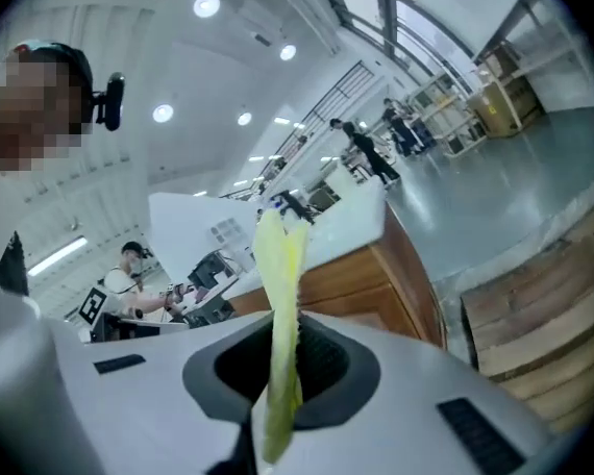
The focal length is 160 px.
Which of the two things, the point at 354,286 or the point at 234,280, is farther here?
the point at 234,280

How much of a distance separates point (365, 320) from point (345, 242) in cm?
18.3

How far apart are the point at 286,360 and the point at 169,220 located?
4498mm

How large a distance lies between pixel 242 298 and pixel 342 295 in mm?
352

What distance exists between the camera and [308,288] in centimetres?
30.8

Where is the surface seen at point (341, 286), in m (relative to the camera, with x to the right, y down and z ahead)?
(0.078, 0.087, 0.266)

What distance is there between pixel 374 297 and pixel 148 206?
3.563 meters

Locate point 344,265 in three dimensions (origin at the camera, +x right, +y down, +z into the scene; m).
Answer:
(0.075, 0.044, 0.242)

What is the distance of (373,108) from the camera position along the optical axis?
12.755 feet

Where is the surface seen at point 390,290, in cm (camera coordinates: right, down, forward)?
(14.4, 8.1, 21.9)

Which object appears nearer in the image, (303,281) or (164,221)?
(303,281)

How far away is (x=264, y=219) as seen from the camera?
109mm

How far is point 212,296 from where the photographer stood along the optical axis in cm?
108.9

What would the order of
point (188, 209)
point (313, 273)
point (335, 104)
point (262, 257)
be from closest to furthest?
1. point (262, 257)
2. point (313, 273)
3. point (188, 209)
4. point (335, 104)

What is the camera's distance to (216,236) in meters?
4.037

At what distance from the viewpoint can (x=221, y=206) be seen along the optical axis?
4.579m

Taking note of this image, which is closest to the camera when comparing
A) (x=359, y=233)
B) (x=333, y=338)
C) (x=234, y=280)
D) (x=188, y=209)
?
(x=333, y=338)

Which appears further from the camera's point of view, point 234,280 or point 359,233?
point 234,280

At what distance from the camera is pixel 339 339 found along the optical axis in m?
0.070

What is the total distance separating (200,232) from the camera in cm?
376.8

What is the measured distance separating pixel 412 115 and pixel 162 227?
664.6 cm

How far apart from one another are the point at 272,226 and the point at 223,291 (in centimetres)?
126.0

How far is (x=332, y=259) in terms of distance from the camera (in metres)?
0.246
